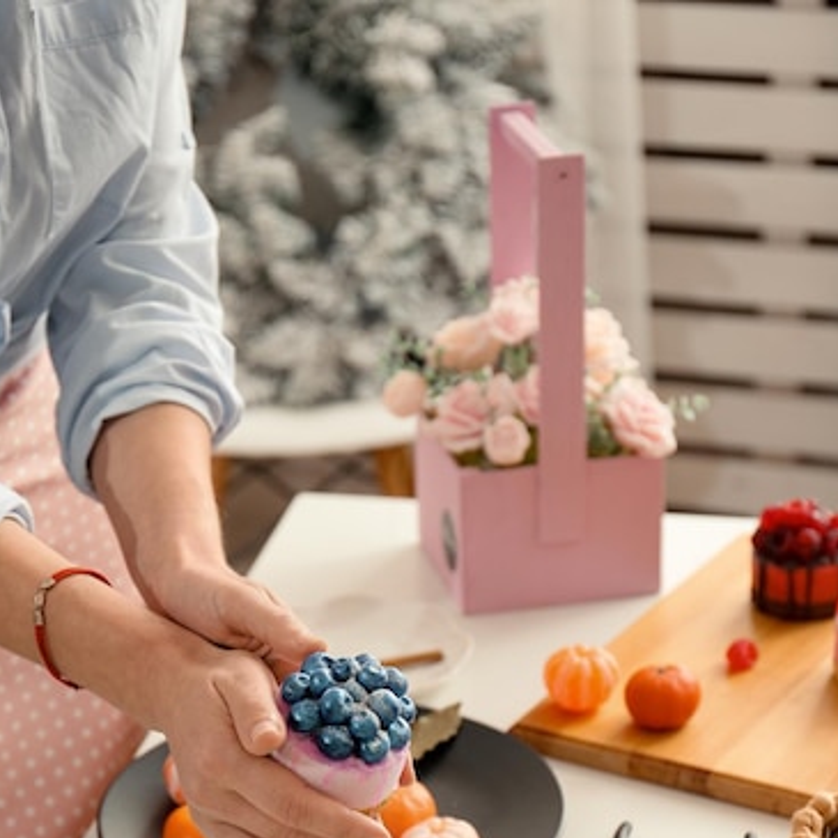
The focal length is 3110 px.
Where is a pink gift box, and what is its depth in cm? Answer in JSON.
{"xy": [568, 490], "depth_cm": 206.2}
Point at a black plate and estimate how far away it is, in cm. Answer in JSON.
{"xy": [455, 784], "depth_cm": 184.4}
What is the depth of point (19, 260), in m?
1.886
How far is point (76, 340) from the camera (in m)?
1.932
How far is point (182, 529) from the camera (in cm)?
175.1
